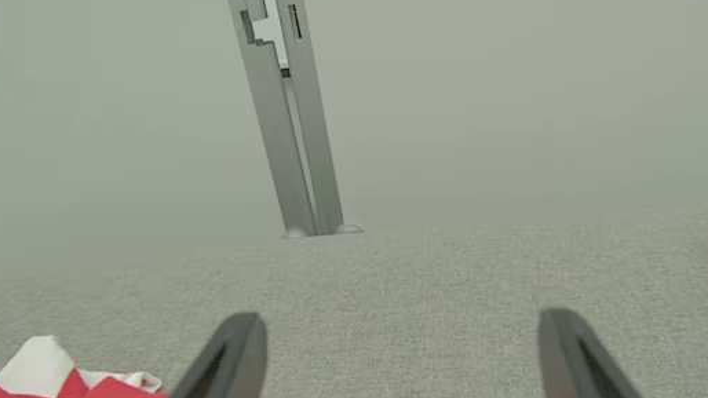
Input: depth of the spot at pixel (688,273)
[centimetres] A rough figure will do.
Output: 37 cm
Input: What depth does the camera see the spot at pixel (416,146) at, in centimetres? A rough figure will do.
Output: 80 cm
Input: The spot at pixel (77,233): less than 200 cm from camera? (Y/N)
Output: Y
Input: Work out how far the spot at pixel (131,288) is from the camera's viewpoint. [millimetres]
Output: 464 mm
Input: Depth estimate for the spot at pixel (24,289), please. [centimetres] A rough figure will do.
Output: 50 cm
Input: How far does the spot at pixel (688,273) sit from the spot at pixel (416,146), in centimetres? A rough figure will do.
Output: 45 cm
